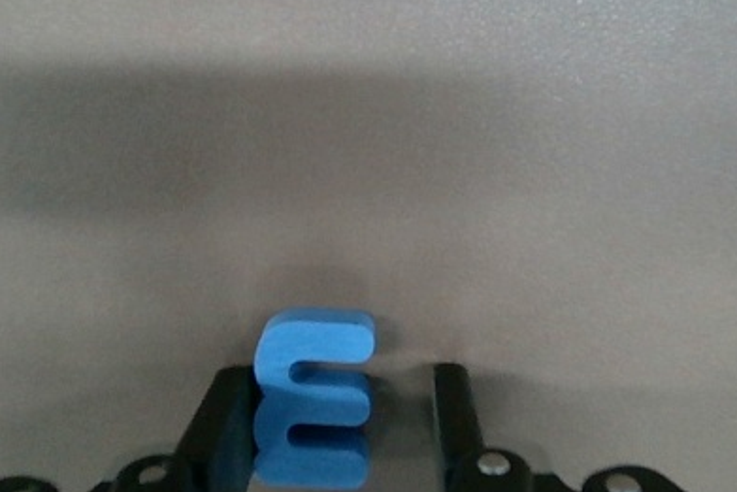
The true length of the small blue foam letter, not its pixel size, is 1.4 in.
